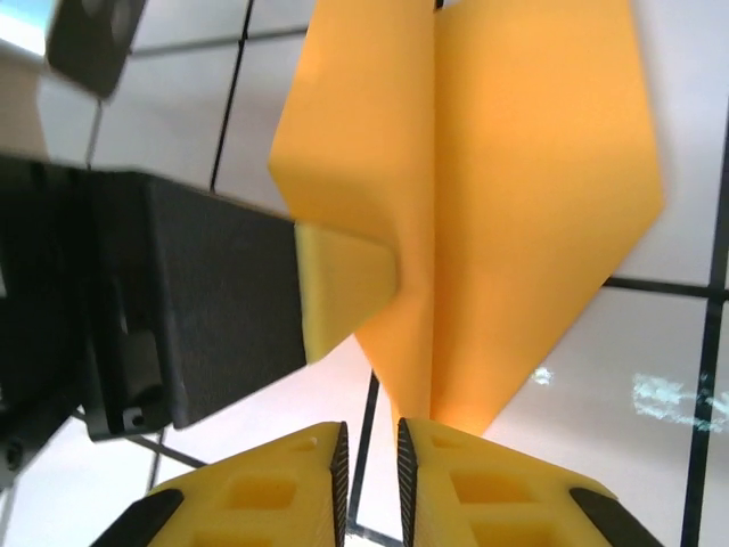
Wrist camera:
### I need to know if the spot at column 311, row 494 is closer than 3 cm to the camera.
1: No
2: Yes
1: No

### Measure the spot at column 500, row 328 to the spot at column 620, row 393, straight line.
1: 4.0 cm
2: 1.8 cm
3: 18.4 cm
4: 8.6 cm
1: 4.0 cm

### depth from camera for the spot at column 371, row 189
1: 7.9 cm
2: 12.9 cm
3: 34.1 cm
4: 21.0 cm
2: 12.9 cm

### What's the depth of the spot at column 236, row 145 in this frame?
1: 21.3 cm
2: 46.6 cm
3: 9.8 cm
1: 21.3 cm

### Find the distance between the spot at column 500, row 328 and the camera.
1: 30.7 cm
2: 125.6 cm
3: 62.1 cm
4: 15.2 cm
4: 15.2 cm

